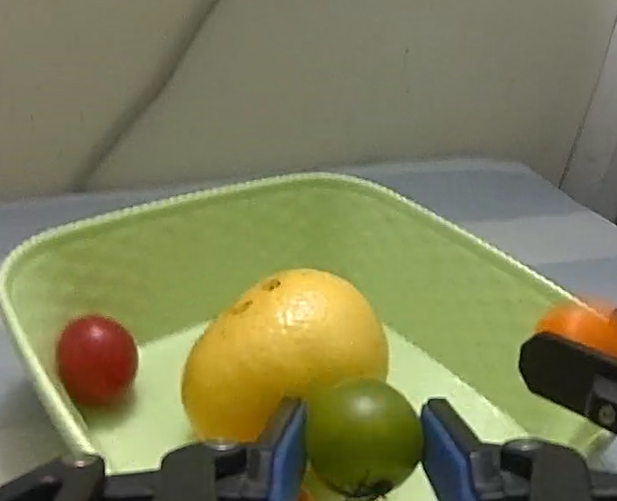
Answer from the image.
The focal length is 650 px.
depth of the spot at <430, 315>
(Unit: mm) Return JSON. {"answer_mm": 266}
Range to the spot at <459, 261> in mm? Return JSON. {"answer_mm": 255}
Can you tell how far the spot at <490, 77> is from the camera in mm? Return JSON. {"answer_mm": 463}
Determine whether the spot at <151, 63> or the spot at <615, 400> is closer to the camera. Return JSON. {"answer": "spot at <615, 400>"}
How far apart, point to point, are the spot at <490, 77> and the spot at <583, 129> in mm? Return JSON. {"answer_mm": 132}
